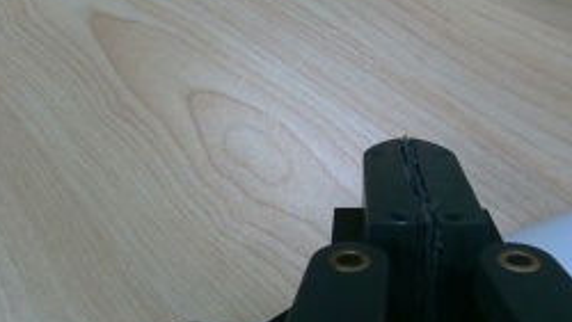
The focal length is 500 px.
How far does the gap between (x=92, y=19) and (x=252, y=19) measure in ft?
0.196

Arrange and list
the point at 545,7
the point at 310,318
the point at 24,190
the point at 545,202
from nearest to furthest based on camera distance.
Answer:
the point at 310,318 < the point at 545,202 < the point at 545,7 < the point at 24,190

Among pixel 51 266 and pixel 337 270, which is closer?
pixel 337 270

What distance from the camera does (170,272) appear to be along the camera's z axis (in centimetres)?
13.6

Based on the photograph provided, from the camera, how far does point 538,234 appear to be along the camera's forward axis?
87 mm

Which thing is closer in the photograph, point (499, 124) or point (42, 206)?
point (499, 124)

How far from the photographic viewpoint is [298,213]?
133mm

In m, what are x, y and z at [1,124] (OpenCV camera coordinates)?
(-0.090, -0.012, 0.175)

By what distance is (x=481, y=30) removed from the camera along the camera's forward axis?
142 mm

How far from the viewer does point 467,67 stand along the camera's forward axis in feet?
0.452

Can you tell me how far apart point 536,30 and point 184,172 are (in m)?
0.111

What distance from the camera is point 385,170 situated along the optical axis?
0.093 metres

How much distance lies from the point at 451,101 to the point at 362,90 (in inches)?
1.03

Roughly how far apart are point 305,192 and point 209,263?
31 mm

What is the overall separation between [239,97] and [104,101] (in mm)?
45

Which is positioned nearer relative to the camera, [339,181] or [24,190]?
[339,181]

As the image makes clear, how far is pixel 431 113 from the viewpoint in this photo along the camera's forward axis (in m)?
0.135

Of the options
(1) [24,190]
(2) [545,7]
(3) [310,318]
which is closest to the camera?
(3) [310,318]

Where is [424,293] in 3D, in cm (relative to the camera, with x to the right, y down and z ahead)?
(2.2, 2.1, 7.7)

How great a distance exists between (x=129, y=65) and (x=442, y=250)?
0.429 feet

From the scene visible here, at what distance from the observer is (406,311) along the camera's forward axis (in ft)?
0.255

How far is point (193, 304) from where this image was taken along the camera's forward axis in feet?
0.429

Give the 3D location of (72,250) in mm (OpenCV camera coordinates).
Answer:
(-58, 24, 147)
